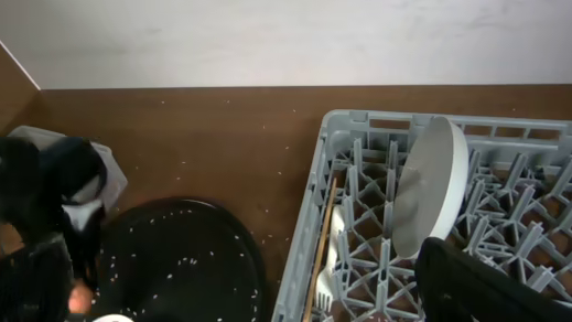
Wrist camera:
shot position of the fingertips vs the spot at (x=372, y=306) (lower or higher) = higher
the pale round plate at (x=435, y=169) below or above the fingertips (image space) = above
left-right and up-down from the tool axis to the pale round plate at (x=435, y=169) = right: 9.1 inches and down: 6.0 inches
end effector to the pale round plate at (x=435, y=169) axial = 11.3 inches
